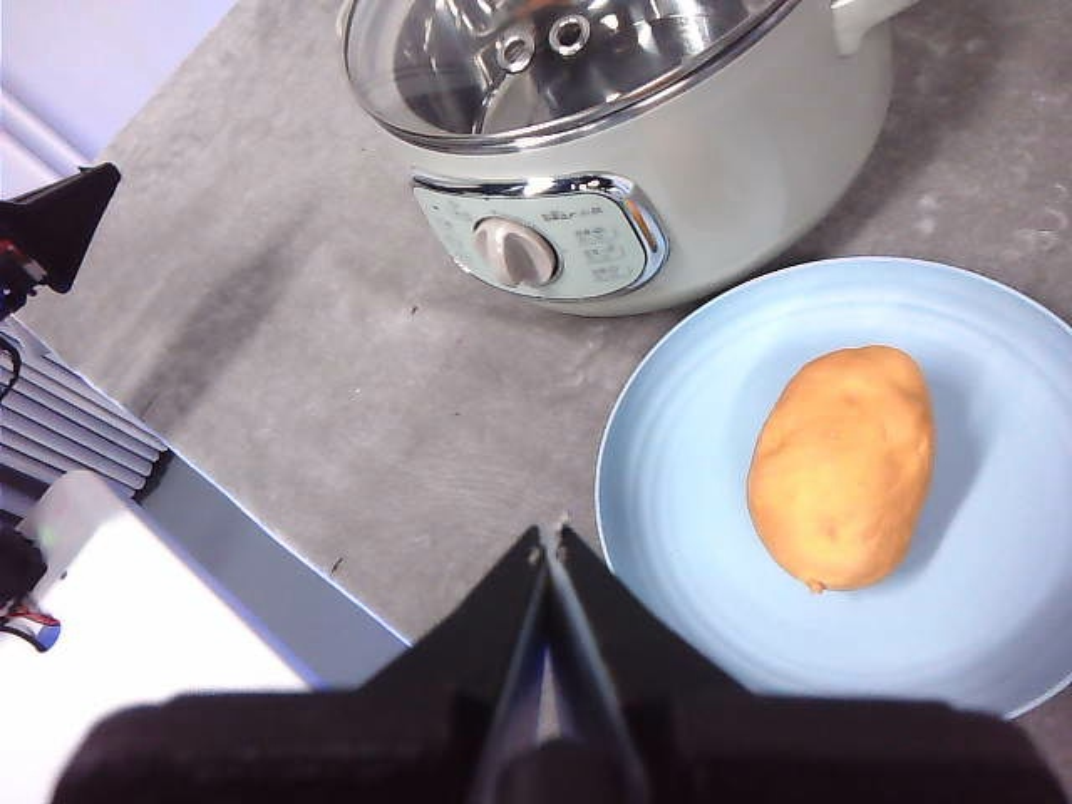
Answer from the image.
What distance is there between the potato at pixel column 840, row 476 and the lid at pixel column 456, row 74? Measure in mm. -> 297
What would the potato measure tip to tip? Measure in mm. -> 92
